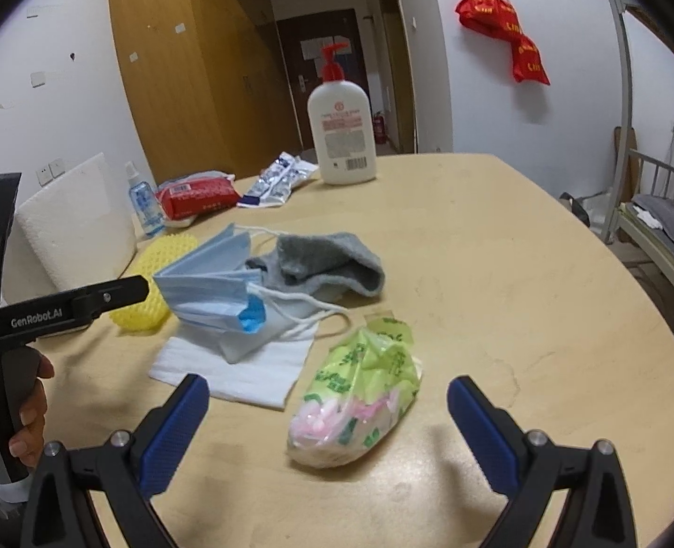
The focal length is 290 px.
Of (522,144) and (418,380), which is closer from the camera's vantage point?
(418,380)

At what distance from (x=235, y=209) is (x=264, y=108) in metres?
2.385

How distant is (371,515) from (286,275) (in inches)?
6.28

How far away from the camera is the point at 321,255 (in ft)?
0.647

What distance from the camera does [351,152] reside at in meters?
0.359

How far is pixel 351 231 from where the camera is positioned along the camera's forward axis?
0.284 m

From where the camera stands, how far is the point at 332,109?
32.4 cm

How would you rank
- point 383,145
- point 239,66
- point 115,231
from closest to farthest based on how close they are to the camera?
point 115,231, point 239,66, point 383,145

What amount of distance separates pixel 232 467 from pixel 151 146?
6.497 ft

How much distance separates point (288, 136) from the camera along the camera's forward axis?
3079 millimetres

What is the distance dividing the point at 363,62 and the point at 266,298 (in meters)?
4.107

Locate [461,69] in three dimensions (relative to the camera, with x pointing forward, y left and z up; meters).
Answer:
(1.094, -0.641, 1.059)

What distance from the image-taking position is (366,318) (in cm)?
18.9

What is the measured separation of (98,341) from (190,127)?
1.645m

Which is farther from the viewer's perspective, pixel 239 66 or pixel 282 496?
pixel 239 66

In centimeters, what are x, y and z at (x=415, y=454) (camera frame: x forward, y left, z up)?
(11.3, -3.8, -8.5)

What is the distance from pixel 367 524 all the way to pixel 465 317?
0.138 meters

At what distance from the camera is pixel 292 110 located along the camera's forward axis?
11.156 ft

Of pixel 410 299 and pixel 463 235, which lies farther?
pixel 463 235

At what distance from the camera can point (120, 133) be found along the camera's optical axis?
3.956 ft

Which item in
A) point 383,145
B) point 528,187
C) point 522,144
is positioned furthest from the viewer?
point 383,145

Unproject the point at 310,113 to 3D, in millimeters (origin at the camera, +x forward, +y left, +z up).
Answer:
(339, 33, 215)

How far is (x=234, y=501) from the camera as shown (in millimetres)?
101
